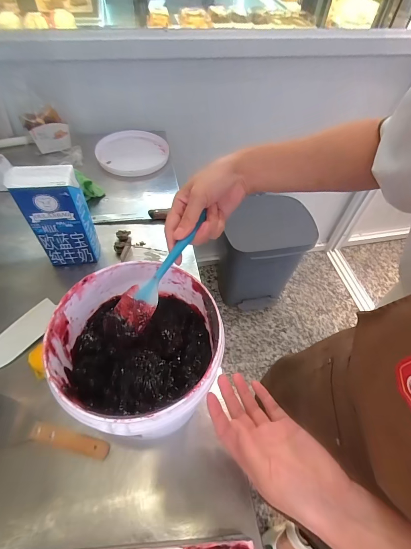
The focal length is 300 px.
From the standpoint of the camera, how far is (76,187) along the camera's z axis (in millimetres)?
504

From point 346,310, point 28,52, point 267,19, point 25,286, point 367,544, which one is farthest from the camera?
point 346,310

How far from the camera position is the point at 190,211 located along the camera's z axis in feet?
1.16

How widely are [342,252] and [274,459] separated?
1.65m

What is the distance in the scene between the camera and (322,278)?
5.353 ft

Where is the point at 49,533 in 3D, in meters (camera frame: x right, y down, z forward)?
(-0.198, 0.328, 0.379)

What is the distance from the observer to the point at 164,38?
754 millimetres

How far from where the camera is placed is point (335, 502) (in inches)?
10.25

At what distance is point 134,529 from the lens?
0.38 m

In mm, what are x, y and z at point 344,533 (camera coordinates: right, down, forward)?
(115, 214, 246)

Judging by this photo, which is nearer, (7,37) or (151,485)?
(151,485)

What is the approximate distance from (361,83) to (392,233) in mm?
1000

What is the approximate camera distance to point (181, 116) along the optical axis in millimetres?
1070

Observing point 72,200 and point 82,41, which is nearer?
point 72,200

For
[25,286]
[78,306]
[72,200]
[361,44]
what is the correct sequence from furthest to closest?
[361,44] → [25,286] → [72,200] → [78,306]

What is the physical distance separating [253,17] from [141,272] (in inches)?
42.56

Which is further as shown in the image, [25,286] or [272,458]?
[25,286]

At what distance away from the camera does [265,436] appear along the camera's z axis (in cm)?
32.0

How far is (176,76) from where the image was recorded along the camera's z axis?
884mm

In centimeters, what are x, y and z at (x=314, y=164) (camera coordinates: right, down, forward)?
(13.5, -13.7, 36.9)

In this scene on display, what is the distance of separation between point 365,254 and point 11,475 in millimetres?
1838

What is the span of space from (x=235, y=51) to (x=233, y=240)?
552 mm

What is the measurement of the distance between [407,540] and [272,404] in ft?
0.50
